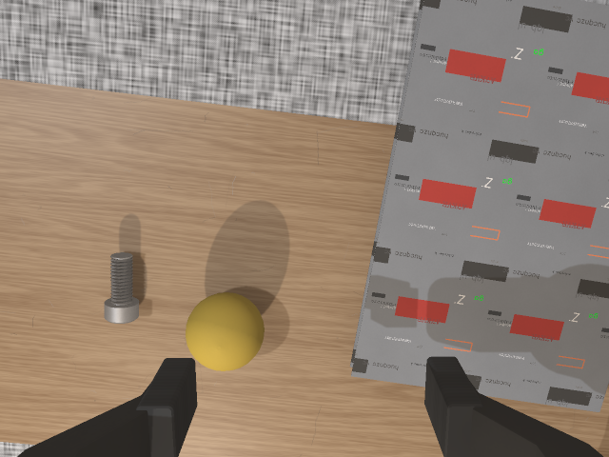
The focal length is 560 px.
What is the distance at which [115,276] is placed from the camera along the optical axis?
314 millimetres

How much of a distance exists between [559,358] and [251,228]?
7.63 inches

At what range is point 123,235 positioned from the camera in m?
0.323

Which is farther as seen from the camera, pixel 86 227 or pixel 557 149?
pixel 86 227

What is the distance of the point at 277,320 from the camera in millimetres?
333

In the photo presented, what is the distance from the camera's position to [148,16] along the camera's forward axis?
29.6 centimetres

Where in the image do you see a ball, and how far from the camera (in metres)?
(225, 331), 0.291 metres

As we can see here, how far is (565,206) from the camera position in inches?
11.84

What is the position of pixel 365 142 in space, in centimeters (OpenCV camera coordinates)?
(3.4, -4.7, 30.8)

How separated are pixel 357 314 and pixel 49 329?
182 mm

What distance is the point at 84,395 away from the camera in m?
0.347

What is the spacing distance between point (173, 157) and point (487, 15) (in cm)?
18.1

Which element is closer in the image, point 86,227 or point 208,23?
point 208,23

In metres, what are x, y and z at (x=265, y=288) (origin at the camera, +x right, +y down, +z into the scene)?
(-0.023, 0.035, 0.329)

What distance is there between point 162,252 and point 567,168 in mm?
229

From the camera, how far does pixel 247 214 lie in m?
0.319

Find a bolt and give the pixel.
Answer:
(121, 291)

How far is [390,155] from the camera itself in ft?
1.014

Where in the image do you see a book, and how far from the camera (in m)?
[525,192], 0.300 m
